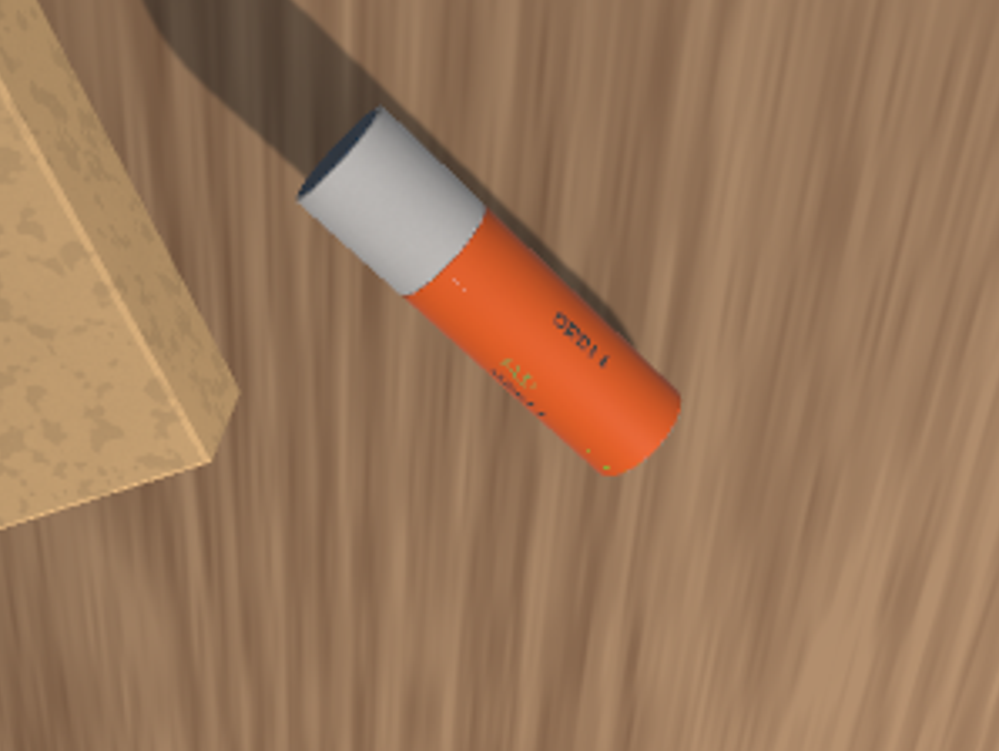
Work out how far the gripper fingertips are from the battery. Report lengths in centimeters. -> 8.0cm.
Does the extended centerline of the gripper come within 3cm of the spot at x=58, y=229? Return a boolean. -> False
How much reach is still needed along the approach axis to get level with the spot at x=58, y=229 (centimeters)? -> 7.5cm.
